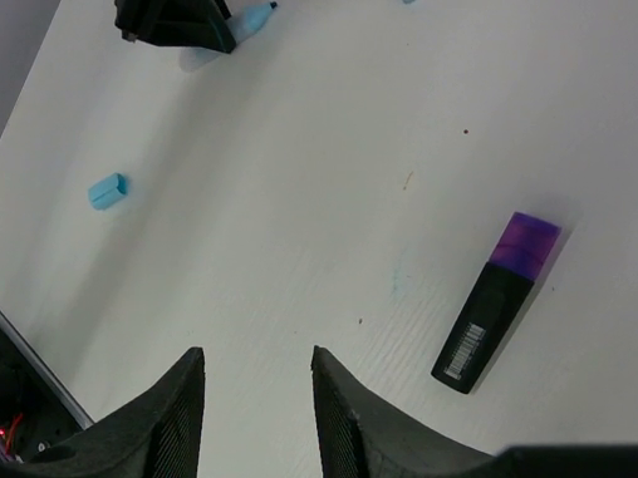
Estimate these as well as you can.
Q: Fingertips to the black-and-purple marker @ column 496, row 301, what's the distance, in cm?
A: 17.7cm.
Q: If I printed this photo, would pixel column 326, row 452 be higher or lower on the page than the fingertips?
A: Lower.
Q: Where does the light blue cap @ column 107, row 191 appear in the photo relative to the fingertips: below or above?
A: Above.
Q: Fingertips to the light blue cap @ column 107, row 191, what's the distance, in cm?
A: 36.4cm.
